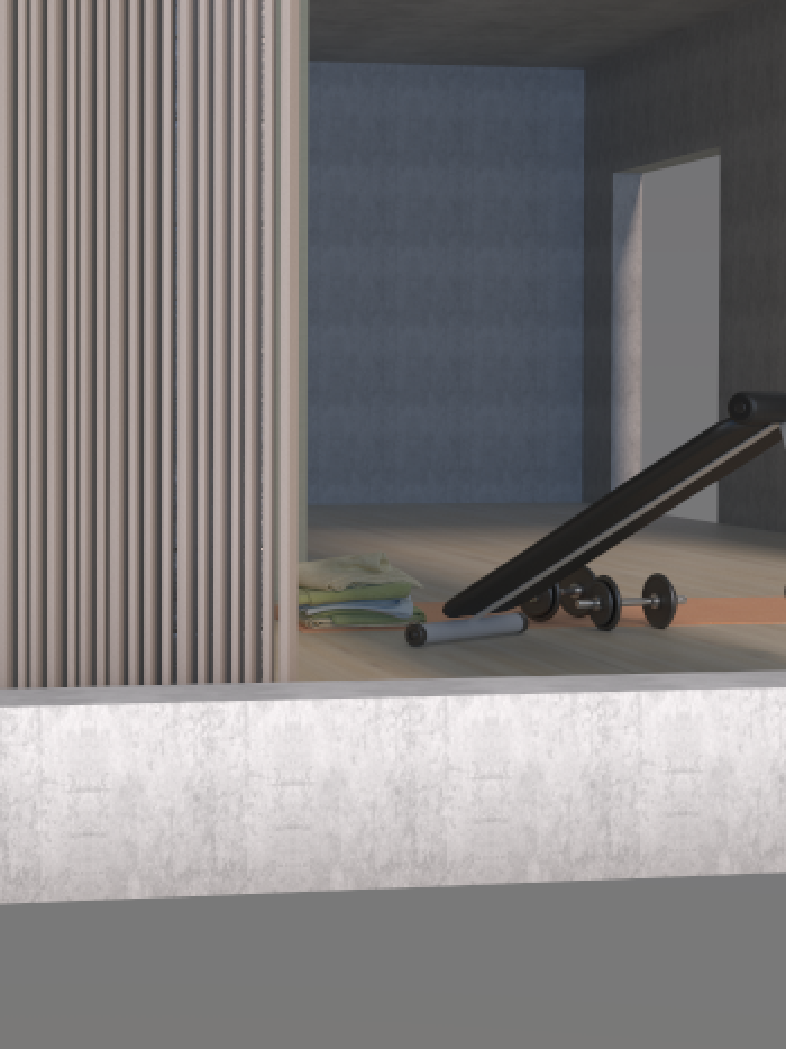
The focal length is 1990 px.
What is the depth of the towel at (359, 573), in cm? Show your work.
Edge pixels: (299, 575), (414, 578)
True span ~ 37.0 cm
Apparent span = sqrt((414 - 299)**2 + (578 - 575)**2) = 115 px
Depth = focal length * true span / apparent span = 1990 * 37.0 / 115 = 640.3 cm
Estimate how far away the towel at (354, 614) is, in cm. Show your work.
Edge pixels: (299, 617), (422, 614)
True span ~ 39.5 cm
Apparent span = sqrt((422 - 299)**2 + (617 - 614)**2) = 123 px
Depth = focal length * true span / apparent span = 1990 * 39.5 / 123 = 639.1 cm
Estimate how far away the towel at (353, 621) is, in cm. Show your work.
Edge pixels: (300, 620), (421, 618)
True span ~ 39.2 cm
Apparent span = sqrt((421 - 300)**2 + (620 - 618)**2) = 121 px
Depth = focal length * true span / apparent span = 1990 * 39.2 / 121 = 644.7 cm
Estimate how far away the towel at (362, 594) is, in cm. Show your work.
Edge pixels: (298, 597), (410, 594)
True span ~ 35.9 cm
Apparent span = sqrt((410 - 298)**2 + (597 - 594)**2) = 112 px
Depth = focal length * true span / apparent span = 1990 * 35.9 / 112 = 637.9 cm
